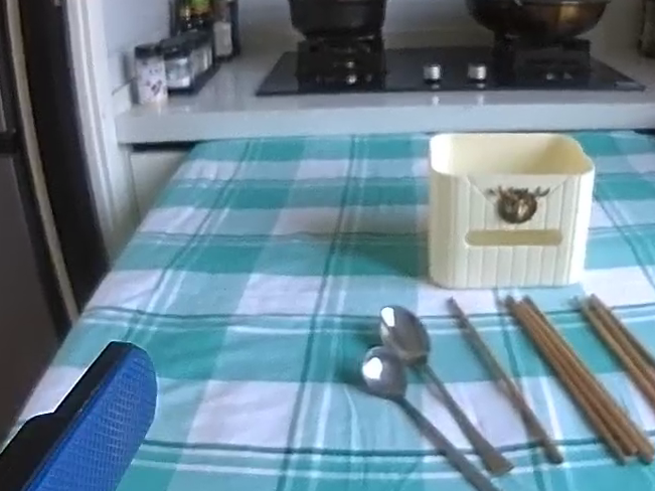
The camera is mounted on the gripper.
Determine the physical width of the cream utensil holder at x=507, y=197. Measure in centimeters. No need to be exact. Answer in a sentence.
Measured across, the cream utensil holder at x=507, y=197 comes to 16 cm.
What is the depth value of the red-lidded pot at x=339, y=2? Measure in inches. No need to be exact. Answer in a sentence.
The distance from the camera to the red-lidded pot at x=339, y=2 is 48 in.
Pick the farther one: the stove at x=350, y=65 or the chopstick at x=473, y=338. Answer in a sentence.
Ranking the stove at x=350, y=65 and the chopstick at x=473, y=338 by depth, the farther comes out as the stove.
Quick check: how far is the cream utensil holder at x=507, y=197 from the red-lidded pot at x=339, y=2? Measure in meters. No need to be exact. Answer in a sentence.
The distance separating the cream utensil holder at x=507, y=197 and the red-lidded pot at x=339, y=2 is roughly 0.77 m.
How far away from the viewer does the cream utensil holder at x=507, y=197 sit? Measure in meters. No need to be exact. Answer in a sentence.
The z-distance from the camera to the cream utensil holder at x=507, y=197 is 0.59 m.
